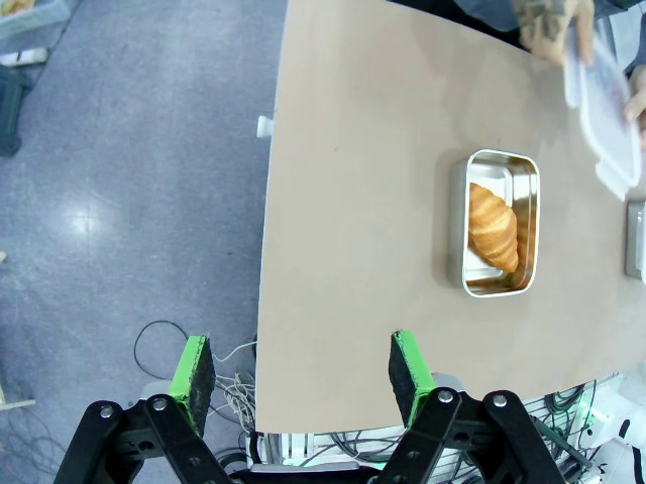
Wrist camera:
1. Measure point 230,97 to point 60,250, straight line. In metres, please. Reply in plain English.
Roughly 0.892 meters in a straight line.
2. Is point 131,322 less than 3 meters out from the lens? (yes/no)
yes
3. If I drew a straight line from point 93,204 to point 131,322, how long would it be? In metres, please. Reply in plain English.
Somewhere around 0.476 meters.
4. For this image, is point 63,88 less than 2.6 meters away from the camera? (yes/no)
yes
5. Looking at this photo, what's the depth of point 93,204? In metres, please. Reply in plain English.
The camera is 1.200 meters from point 93,204.
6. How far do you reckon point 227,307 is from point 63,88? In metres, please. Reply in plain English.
Somewhere around 1.120 meters.
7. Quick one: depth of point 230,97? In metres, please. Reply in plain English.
It's 1.259 meters away.
